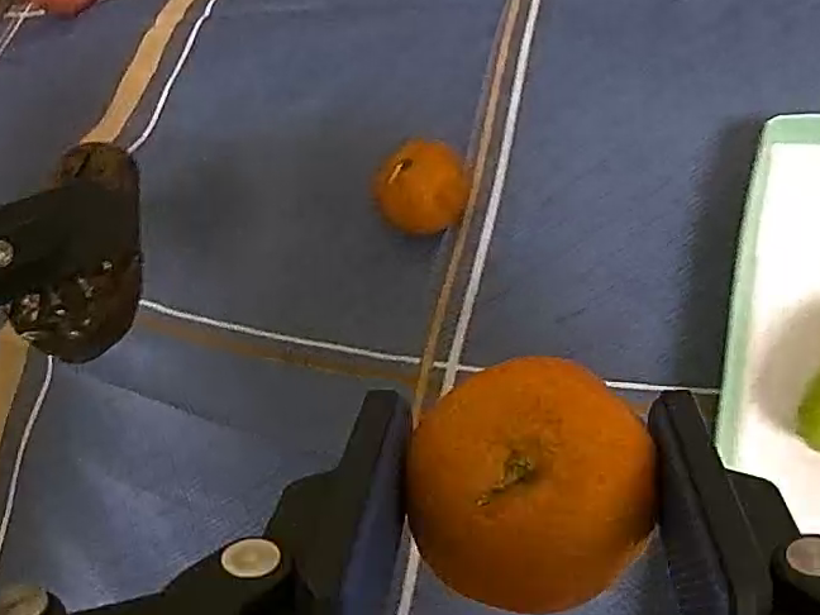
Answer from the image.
[INFO] the small orange span across: 3.6cm
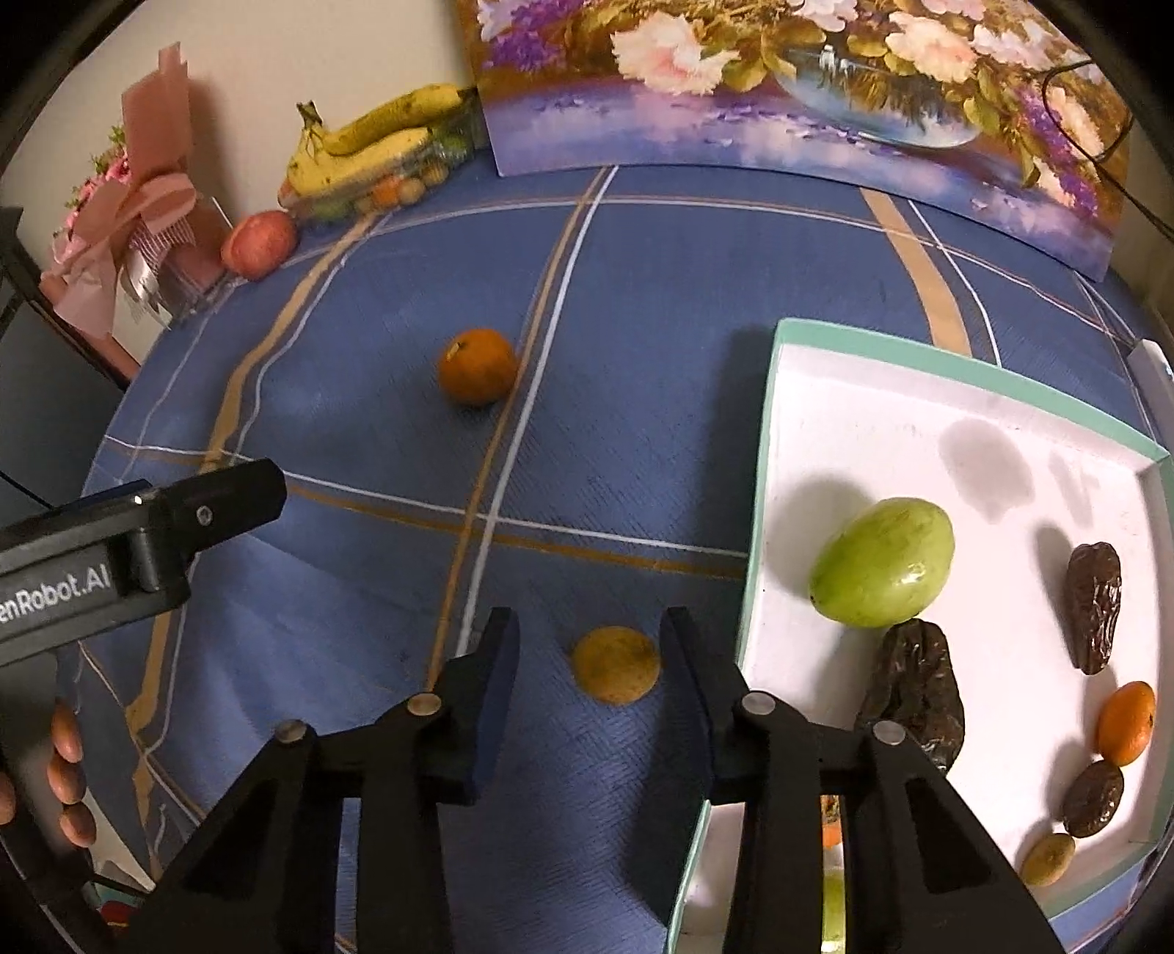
[INFO] the small yellow-brown fruit near <615, 665> span across: 2.7cm
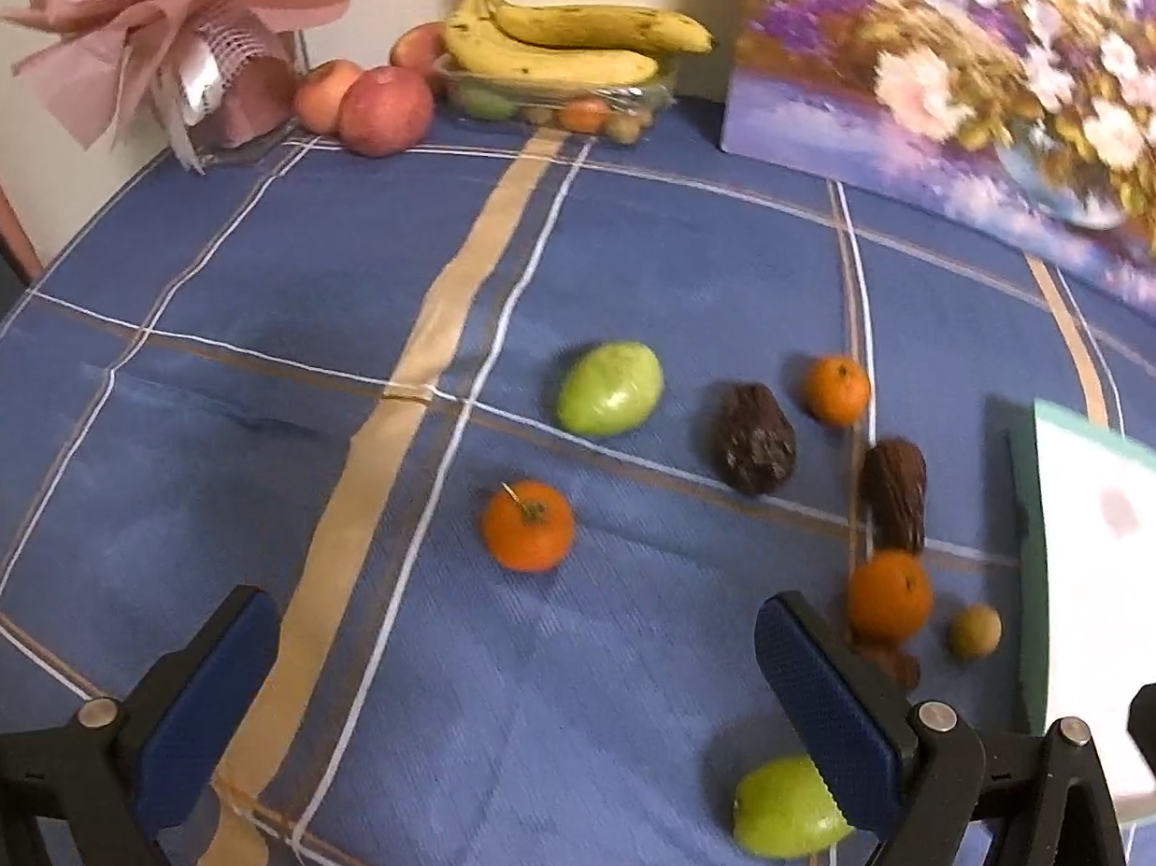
[INFO] the orange span across: 3.7cm
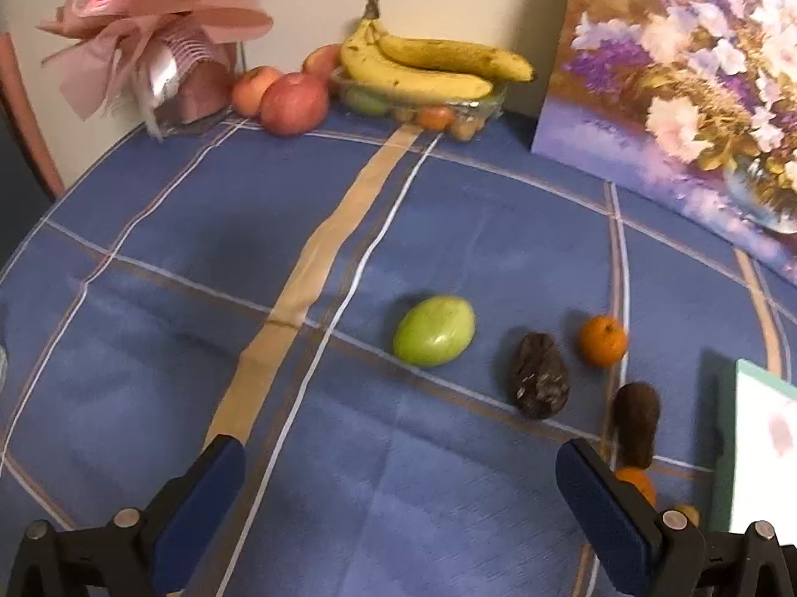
[INFO] the green mango span across: 4.1cm
